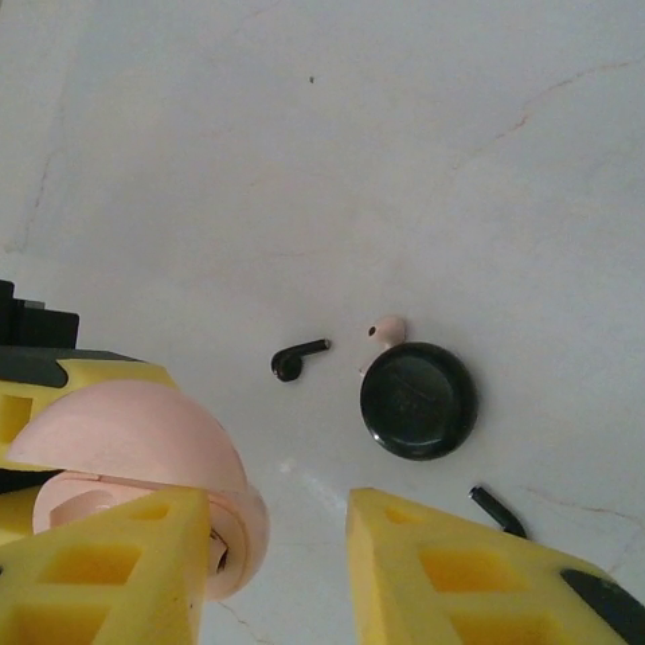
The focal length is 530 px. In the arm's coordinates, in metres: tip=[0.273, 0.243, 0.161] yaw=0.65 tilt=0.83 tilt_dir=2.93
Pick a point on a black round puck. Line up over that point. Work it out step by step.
Black round puck: pixel (419, 398)
Going straight down, the gripper lands at: (488, 446)
Gap right in the image ≈ -0.022 m
Gap up in the image ≈ 0.019 m
Image right, in the arm's axes = (cos(yaw), sin(yaw)) = (cos(0.65), sin(0.65)) = (0.796, 0.605)
Image up, in the arm's axes = (-sin(yaw), cos(yaw)) = (-0.605, 0.796)
Move = gap right · image right + gap up · image up = -0.022 · (0.796, 0.605) + 0.019 · (-0.605, 0.796) = (-0.029, 0.002) m
New position = tip + move = (0.273, 0.243) + (-0.029, 0.002) = (0.244, 0.245) m
Length of the move = √((-0.029)² + 0.002²) = 0.029 m
Lined up already (within 0.02 m)? 0.029 ≥ 0.02, so no
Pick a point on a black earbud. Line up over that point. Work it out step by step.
Black earbud: pixel (298, 358)
Going straight down, the gripper lands at: (488, 446)
Gap right in the image ≈ -0.091 m
Gap up in the image ≈ 0.039 m
Image right, in the arm's axes = (cos(yaw), sin(yaw)) = (cos(0.65), sin(0.65)) = (0.796, 0.605)
Image up, in the arm's axes = (-sin(yaw), cos(yaw)) = (-0.605, 0.796)
Move = gap right · image right + gap up · image up = -0.091 · (0.796, 0.605) + 0.039 · (-0.605, 0.796) = (-0.096, -0.024) m
New position = tip + move = (0.273, 0.243) + (-0.096, -0.024) = (0.177, 0.219) m
Length of the move = √((-0.096)² + (-0.024)²) = 0.099 m
Lined up already (within 0.02 m)? 0.099 ≥ 0.02, so no
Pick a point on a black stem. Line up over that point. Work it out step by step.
Black stem: pixel (496, 508)
Going straight down, the gripper lands at: (488, 446)
Gap right in the image ≈ 0.002 m
Gap up in the image ≈ -0.024 m
Image right, in the arm's axes = (cos(yaw), sin(yaw)) = (cos(0.65), sin(0.65)) = (0.796, 0.605)
Image up, in the arm's axes = (-sin(yaw), cos(yaw)) = (-0.605, 0.796)
Move = gap right · image right + gap up · image up = 0.002 · (0.796, 0.605) + (-0.024) · (-0.605, 0.796) = (0.016, -0.018) m
New position = tip + move = (0.273, 0.243) + (0.016, -0.018) = (0.289, 0.225) m
Length of the move = √(0.016² + (-0.018)²) = 0.024 m
Lined up already (within 0.02 m)? 0.024 ≥ 0.02, so no
